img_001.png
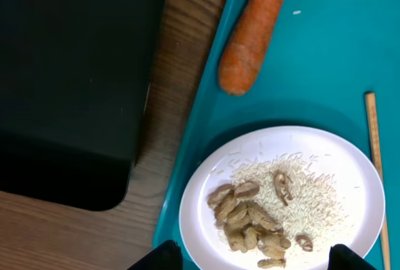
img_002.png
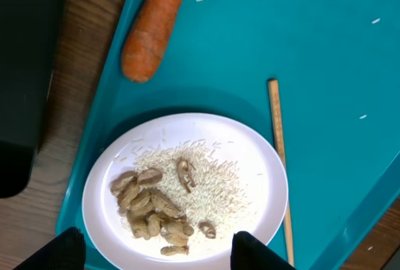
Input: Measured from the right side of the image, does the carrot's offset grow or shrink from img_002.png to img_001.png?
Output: Shrink
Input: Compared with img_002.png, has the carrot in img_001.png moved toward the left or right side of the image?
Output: Right
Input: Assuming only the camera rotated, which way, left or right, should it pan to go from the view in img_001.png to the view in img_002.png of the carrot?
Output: Right
